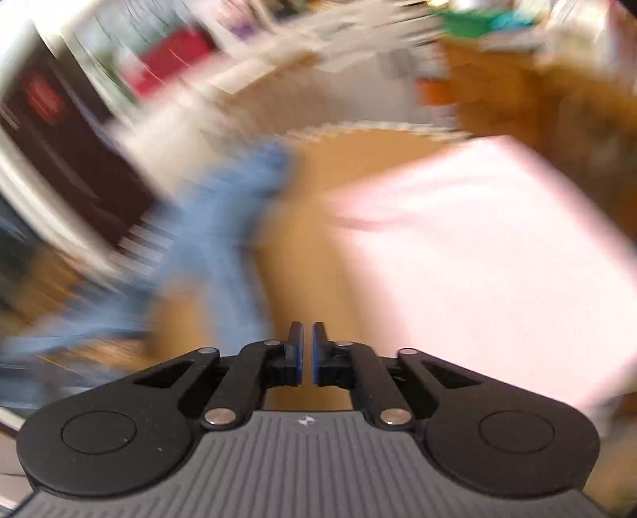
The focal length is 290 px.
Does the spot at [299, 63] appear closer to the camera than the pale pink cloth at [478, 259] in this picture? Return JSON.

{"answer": false}

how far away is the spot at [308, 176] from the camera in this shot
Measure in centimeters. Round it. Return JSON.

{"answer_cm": 52}

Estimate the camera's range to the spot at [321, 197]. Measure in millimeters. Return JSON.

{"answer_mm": 471}

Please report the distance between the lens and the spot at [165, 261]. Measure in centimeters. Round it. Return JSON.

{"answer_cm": 54}

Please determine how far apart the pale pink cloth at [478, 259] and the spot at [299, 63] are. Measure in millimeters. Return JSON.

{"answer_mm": 1125}

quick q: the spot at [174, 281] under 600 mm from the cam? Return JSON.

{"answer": true}

